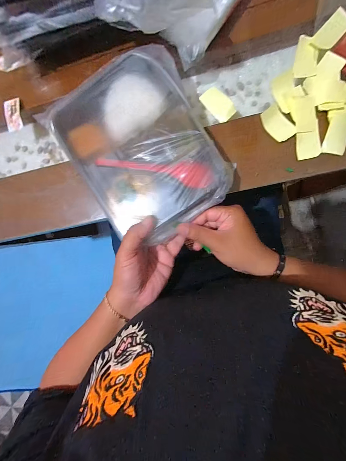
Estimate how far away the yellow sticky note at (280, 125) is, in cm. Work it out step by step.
Opposite edges: (265, 110), (290, 138)
Physical size ≈ 5.4 cm
Apparent size = √((290 - 265)² + (138 - 110)²) = 38 px
Focal length ≈ 200 px
Depth = focal length · physical size / apparent size = 200 · 5.4 / 38 = 28.4 cm
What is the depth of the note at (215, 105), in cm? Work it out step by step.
Opposite edges: (205, 91), (230, 118)
Physical size ≈ 5.6 cm
Apparent size = √((230 - 205)² + (118 - 91)²) = 37 px
Depth = focal length · physical size / apparent size = 200 · 5.6 / 37 = 30.3 cm
